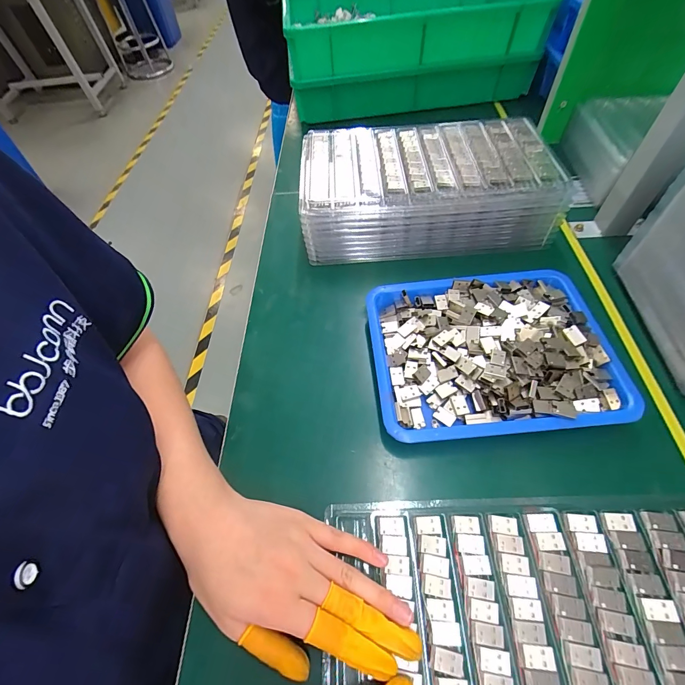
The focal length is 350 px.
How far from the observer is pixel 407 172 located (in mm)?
415

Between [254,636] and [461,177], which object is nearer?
[254,636]

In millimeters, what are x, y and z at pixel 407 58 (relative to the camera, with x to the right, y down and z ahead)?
(119, -520, 643)

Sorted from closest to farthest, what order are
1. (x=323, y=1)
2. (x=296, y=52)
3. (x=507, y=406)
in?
(x=507, y=406) < (x=296, y=52) < (x=323, y=1)

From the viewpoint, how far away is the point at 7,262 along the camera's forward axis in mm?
183

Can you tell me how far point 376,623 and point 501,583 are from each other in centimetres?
9.3

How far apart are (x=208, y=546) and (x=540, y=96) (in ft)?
2.626

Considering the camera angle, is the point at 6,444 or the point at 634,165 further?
the point at 634,165

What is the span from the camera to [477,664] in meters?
0.223

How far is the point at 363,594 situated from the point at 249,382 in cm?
20.8

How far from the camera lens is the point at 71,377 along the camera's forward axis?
0.197 m

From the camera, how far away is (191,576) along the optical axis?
0.240 metres

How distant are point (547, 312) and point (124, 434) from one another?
1.210 ft

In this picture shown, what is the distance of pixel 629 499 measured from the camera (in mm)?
273

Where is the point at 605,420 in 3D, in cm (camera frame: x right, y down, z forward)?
(21.4, 6.3, 28.7)

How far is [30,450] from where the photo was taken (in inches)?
6.64

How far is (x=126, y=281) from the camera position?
0.971 ft

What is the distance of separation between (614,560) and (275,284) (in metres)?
0.400

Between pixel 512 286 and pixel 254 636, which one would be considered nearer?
pixel 254 636

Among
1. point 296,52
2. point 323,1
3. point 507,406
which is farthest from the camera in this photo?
point 323,1

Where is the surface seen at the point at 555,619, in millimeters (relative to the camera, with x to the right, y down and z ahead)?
(141, 184, 233)

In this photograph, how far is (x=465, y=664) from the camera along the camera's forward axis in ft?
0.732

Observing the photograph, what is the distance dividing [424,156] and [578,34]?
0.948 feet
